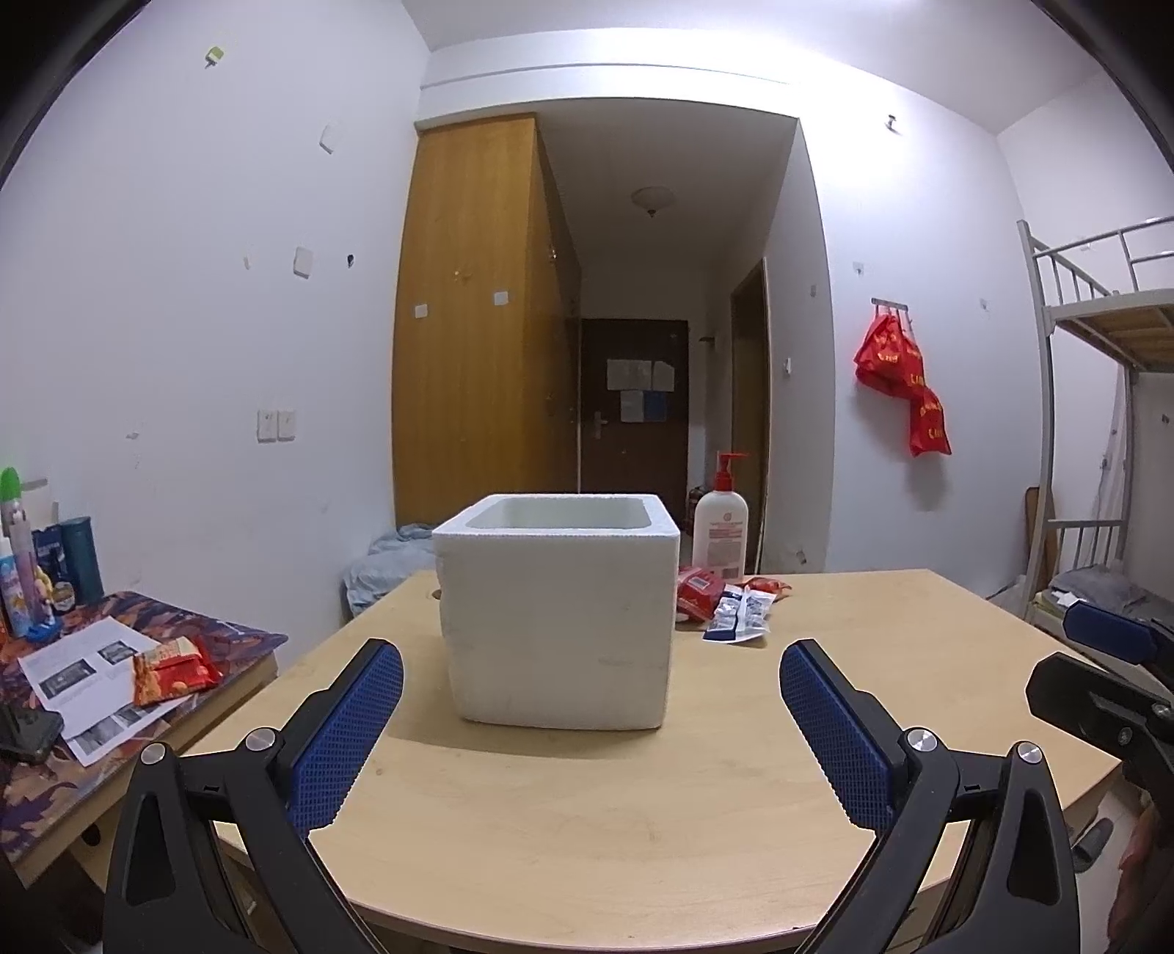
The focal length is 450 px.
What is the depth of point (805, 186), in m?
1.53
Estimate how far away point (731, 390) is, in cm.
315.1
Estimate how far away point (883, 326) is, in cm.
146.4
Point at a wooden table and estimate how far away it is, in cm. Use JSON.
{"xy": [660, 791], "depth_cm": 25.8}
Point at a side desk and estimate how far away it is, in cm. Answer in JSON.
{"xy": [235, 643], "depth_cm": 40.2}
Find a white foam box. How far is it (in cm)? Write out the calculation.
Position in the image: (558, 616)
Endpoints: (439, 612), (675, 612)
Apparent size = 675 - 439 = 236 px
Actual size ≈ 17.1 cm
Distance = focal length · actual size / apparent size = 450 · 17.1 / 236 = 32.6 cm
